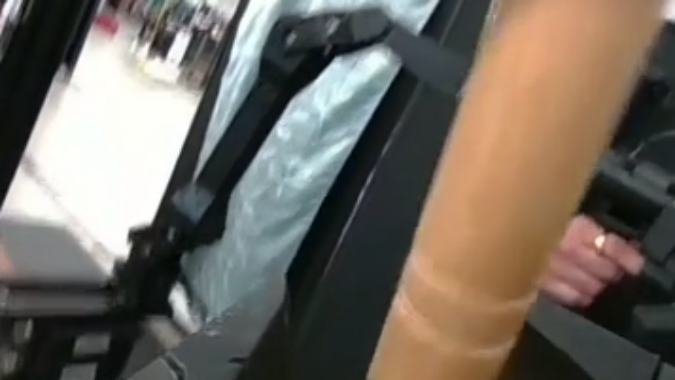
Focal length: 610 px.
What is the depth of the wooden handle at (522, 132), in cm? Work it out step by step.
Physical size ~ 1.7 cm
Opposite edges: (459, 103), (595, 166)
Size in pixels = sqrt((595 - 459)**2 + (166 - 103)**2) = 150 px
Depth = focal length * physical size / size in pixels = 610 * 1.7 / 150 = 6.9 cm
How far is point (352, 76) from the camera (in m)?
2.210
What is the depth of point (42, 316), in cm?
64.9
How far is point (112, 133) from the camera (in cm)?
360.8
